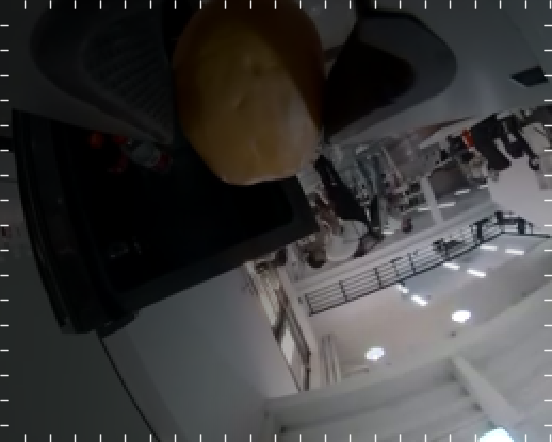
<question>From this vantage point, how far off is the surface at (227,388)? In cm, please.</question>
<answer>172.0 cm</answer>
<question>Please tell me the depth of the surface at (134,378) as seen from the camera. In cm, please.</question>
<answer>107.8 cm</answer>
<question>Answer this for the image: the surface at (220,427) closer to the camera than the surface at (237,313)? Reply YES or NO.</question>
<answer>YES</answer>
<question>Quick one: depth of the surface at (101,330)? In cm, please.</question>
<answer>25.0 cm</answer>
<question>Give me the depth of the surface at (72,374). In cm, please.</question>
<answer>81.7 cm</answer>
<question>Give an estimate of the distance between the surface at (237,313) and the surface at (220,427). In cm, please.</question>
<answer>136.5 cm</answer>
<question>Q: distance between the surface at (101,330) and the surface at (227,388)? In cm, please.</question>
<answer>198.2 cm</answer>
